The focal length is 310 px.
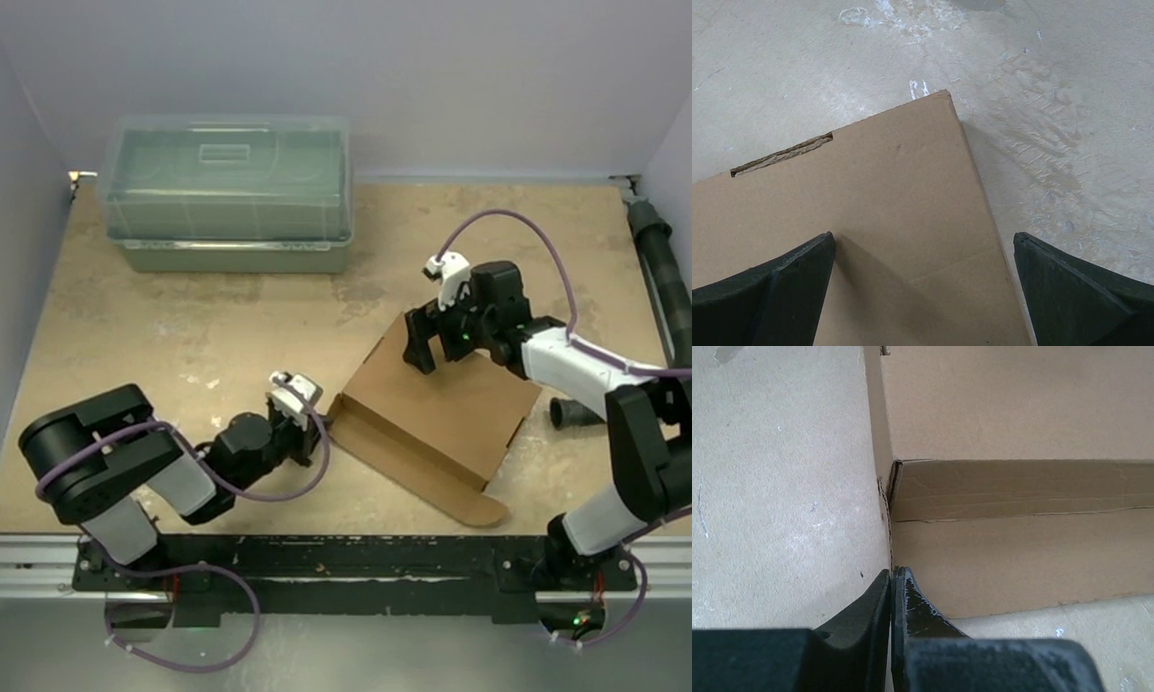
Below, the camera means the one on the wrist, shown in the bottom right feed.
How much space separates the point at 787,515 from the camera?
0.169m

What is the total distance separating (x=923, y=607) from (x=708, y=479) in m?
0.147

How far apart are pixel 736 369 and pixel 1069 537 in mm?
243

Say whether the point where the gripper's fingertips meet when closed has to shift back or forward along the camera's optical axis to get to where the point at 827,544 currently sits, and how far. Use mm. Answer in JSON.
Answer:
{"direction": "forward", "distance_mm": 19}

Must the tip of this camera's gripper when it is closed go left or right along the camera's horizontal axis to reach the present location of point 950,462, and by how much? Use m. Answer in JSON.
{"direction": "right", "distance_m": 0.024}

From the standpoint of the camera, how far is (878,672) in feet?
0.228

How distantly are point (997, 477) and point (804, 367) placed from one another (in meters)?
0.161

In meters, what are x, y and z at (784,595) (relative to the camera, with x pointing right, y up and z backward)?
(-0.069, -0.038, -0.152)

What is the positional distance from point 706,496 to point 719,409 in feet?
0.202

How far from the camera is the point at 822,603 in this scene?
15.4cm

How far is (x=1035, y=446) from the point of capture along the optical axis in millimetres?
145

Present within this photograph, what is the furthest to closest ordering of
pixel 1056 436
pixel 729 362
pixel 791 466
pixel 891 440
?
pixel 729 362 → pixel 791 466 → pixel 1056 436 → pixel 891 440

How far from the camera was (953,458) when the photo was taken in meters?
0.132

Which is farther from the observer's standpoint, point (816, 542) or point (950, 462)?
point (816, 542)

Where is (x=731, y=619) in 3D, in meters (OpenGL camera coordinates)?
(-0.091, -0.047, -0.143)

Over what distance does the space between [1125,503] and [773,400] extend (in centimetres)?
23.6

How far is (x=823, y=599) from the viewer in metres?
0.155

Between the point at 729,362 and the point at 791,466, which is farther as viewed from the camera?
the point at 729,362

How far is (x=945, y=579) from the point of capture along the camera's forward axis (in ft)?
0.558

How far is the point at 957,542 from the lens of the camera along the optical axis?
0.180 m

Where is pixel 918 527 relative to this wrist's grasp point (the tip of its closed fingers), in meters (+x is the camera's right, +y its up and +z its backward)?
(0.010, 0.020, -0.031)

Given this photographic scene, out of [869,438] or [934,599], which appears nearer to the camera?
[934,599]

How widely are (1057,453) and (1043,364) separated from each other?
0.057 meters

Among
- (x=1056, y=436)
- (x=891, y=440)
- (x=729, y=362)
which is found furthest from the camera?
(x=729, y=362)

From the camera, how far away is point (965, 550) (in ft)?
0.588

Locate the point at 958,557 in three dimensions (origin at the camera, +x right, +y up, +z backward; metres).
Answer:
(0.020, -0.022, -0.176)

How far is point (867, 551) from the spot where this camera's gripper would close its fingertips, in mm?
30
